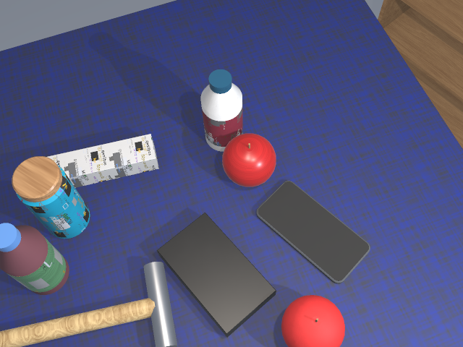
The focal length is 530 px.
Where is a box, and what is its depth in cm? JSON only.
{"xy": [216, 274], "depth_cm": 69.9}
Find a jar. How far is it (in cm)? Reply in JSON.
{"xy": [51, 196], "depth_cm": 64.1}
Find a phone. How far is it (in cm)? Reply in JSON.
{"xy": [313, 231], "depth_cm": 73.9}
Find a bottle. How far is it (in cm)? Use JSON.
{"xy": [32, 259], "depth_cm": 62.4}
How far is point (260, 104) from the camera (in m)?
0.85
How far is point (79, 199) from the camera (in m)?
0.71
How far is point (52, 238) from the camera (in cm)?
75.3
